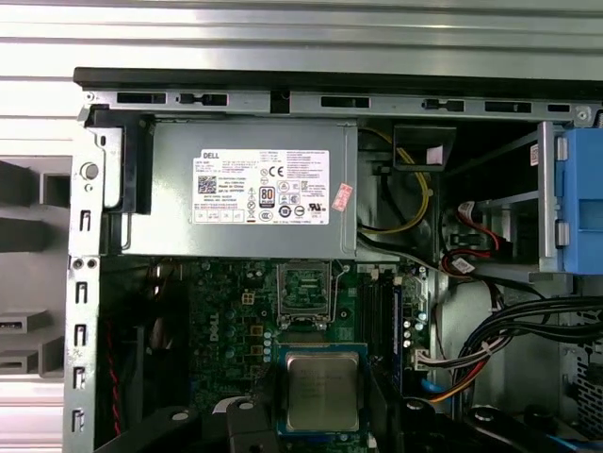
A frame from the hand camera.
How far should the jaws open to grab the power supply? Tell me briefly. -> roughly 7.8cm
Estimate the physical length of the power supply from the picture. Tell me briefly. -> My estimate is 11.4cm.
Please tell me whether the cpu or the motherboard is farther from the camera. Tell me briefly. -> It would be the motherboard.
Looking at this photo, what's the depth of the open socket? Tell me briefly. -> It's 35.1cm away.
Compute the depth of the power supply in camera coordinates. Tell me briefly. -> Maybe 21.2cm.
